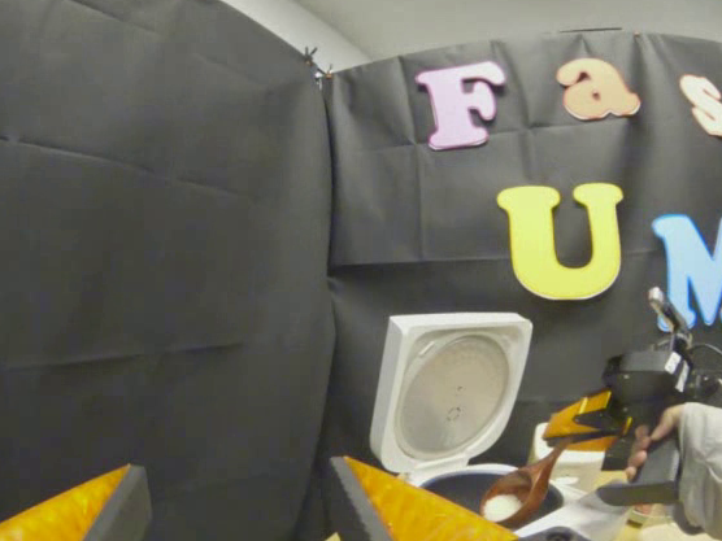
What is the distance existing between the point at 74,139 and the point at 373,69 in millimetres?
1153

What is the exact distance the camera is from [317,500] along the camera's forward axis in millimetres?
1106

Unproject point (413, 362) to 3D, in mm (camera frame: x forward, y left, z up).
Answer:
(529, -73, -133)

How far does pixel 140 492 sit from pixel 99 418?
0.63m

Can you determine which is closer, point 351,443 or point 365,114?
point 351,443

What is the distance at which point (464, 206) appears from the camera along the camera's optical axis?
3.768 ft

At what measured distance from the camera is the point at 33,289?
0.49 meters

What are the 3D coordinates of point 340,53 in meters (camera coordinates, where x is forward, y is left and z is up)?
(2.754, 0.021, 1.837)

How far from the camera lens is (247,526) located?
878 mm

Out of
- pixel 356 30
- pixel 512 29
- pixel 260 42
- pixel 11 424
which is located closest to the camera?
pixel 11 424

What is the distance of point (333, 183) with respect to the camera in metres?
1.39

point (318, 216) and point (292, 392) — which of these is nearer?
point (292, 392)

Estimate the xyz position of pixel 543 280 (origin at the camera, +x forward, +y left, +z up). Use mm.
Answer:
(1003, -479, -25)

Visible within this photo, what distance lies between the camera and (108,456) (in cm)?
58.4

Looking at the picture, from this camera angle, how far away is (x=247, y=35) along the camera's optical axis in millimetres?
1079

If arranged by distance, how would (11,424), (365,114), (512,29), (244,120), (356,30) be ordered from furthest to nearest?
(356,30)
(512,29)
(365,114)
(244,120)
(11,424)

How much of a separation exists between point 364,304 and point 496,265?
40.3cm

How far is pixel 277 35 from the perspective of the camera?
1.23 metres

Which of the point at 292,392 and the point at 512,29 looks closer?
the point at 292,392

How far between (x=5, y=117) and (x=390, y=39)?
3069mm

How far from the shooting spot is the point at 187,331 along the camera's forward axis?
78.9 cm

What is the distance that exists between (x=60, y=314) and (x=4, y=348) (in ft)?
0.39

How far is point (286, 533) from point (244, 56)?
5.332 ft
